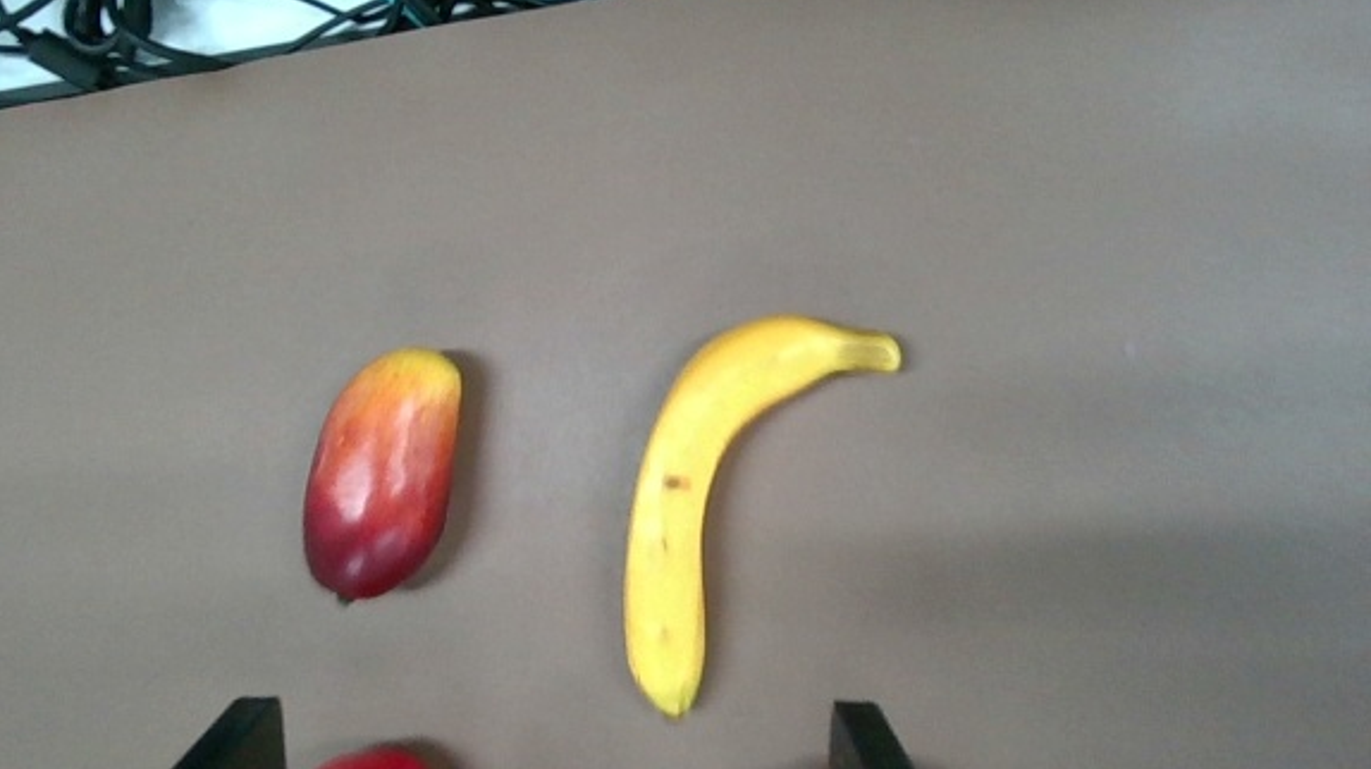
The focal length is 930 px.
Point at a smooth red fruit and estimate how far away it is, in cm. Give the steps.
Position in the image: (380, 474)
Edges: (362, 598), (398, 352)
Size in the image = √((398 - 362)² + (598 - 352)²) = 249 px
Physical size ≈ 11.4 cm
Distance from the camera = focal length × physical size / size in the image = 930 × 11.4 / 249 = 42.6 cm
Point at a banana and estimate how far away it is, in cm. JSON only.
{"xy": [758, 364], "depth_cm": 39.4}
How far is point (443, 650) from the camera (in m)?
0.455
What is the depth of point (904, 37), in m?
0.416
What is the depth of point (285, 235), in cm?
48.2
